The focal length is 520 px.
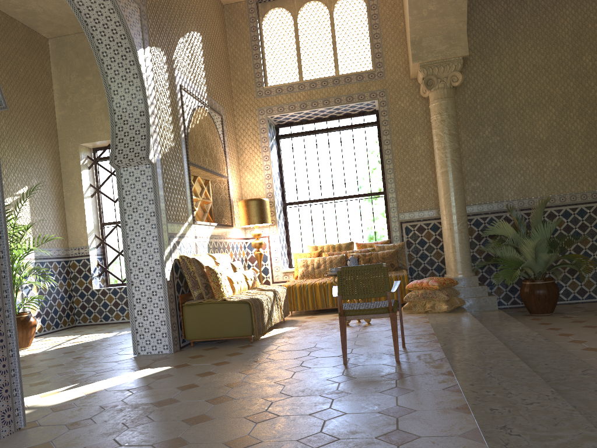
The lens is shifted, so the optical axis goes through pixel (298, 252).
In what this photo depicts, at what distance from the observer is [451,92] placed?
37.8 feet

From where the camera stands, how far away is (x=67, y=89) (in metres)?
14.2

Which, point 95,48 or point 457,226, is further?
point 457,226

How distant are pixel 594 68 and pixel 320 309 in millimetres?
8388

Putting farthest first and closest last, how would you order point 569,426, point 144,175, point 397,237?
1. point 397,237
2. point 144,175
3. point 569,426

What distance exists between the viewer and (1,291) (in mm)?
4913

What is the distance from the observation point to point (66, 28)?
13.7 m

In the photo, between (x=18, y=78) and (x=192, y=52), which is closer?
(x=192, y=52)

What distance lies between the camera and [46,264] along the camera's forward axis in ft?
43.6

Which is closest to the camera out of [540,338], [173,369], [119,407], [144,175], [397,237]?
[119,407]

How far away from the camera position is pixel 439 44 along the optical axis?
37.1 feet

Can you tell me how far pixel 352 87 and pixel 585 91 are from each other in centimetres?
532

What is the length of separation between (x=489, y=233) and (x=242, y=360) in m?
6.68

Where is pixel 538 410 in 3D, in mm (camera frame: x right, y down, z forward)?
(1916, 1254, 4112)

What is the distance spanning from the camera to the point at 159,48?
29.8 ft

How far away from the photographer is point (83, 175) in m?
14.2

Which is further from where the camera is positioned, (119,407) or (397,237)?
(397,237)

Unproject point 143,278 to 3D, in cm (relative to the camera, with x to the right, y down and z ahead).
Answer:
(-254, 42, 846)

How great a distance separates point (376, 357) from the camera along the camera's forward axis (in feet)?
21.6

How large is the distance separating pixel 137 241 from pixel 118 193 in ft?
2.79

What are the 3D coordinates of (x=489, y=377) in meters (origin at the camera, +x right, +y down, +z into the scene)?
(1.92, 1.25, 5.18)

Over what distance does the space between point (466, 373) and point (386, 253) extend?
21.9 ft

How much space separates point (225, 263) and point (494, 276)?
18.4 feet
